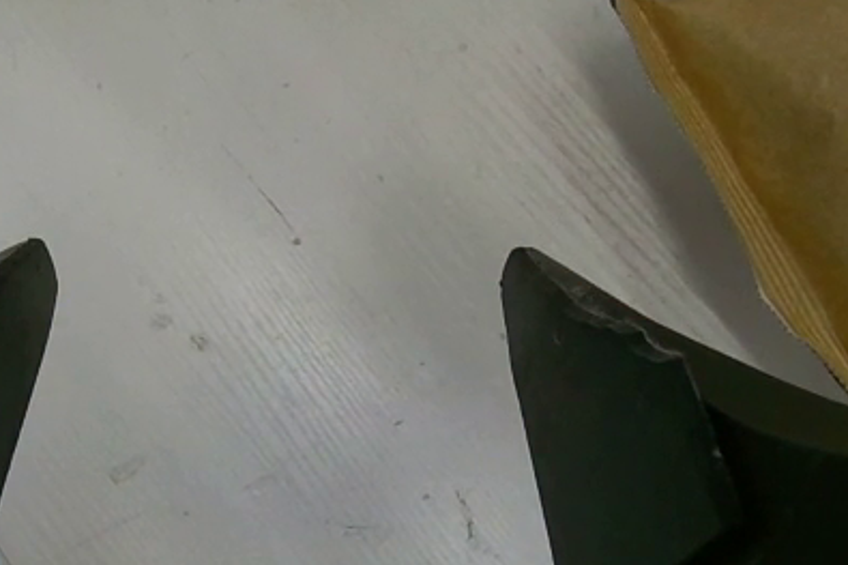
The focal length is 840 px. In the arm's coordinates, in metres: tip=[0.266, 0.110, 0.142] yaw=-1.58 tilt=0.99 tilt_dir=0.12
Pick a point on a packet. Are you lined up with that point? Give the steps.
Packet: at (829, 76)
Where the gripper would land, going straight down: (370, 260)
Error right in the image ≈ 0.115 m
Error up in the image ≈ 0.044 m
Image right, in the arm's axes = (cos(yaw), sin(yaw)) = (cos(-1.58), sin(-1.58)) = (-0.009, -1.000)
Image up, in the arm's axes = (-sin(yaw), cos(yaw)) = (1.000, -0.009)
Move = error right · image right + error up · image up = 0.115 · (-0.009, -1.000) + 0.044 · (1.000, -0.009) = (0.043, -0.115) m
Target = tip + move = (0.266, 0.110) + (0.043, -0.115) = (0.309, -0.005) m
Length of the move = √(0.043² + (-0.115)²) = 0.123 m
Lined up (within 0.02 m)? 0.123 ≥ 0.02, so no
